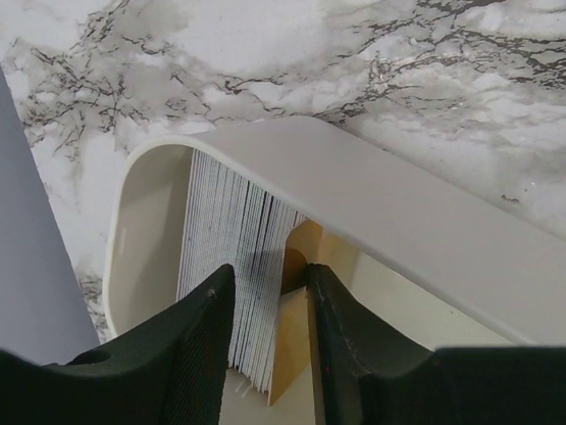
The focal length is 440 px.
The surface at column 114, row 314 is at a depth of 7 in.
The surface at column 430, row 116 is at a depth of 6 in.
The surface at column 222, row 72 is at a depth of 8 in.
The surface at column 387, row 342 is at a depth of 3 in.
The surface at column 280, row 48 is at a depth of 7 in.
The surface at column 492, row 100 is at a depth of 6 in.
